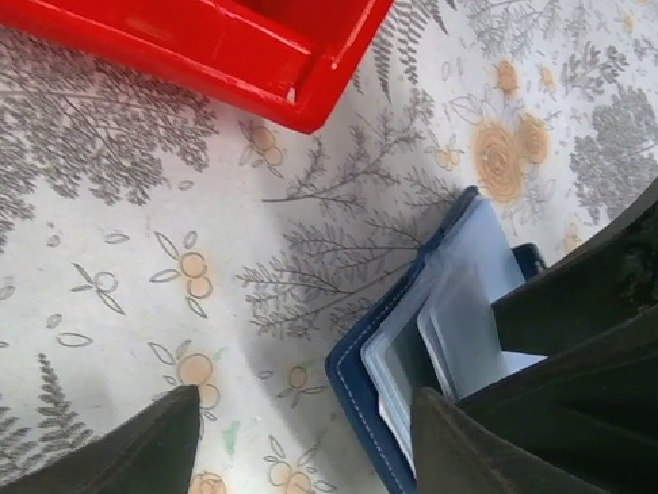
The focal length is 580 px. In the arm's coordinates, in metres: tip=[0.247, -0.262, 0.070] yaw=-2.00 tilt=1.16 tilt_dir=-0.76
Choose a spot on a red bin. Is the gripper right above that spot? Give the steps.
Red bin: at (261, 50)
Where the gripper would land: (196, 404)
Offset right in the image ≈ -0.003 m
Offset up in the image ≈ 0.108 m
Image right, in the arm's axes = (cos(yaw), sin(yaw)) = (cos(-2.00), sin(-2.00)) = (-0.416, -0.909)
Image up, in the arm's axes = (-sin(yaw), cos(yaw)) = (0.909, -0.416)
Move = offset right * image right + offset up * image up = -0.003 * (-0.416, -0.909) + 0.108 * (0.909, -0.416) = (0.099, -0.042) m
Target = tip + move = (0.247, -0.262) + (0.099, -0.042) = (0.346, -0.304) m
Distance to move = sqrt(0.099^2 + (-0.042)^2) = 0.108 m
Lined up (within 0.02 m)? 0.108 >= 0.02, so no
